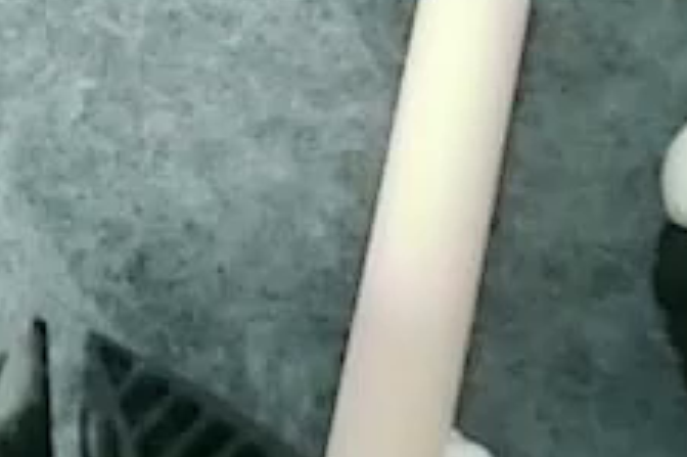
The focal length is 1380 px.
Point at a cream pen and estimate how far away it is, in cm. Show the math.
Position in the image: (433, 219)
Edge pixels: (378, 191), (491, 206)
Apparent size = sqrt((491 - 378)^2 + (206 - 191)^2) = 114 px
Real size: about 1.3 cm
Distance = focal length * real size / apparent size = 1380 * 1.3 / 114 = 15.7 cm
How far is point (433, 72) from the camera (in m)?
0.165
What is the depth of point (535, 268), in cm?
17.2
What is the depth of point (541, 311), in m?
0.171
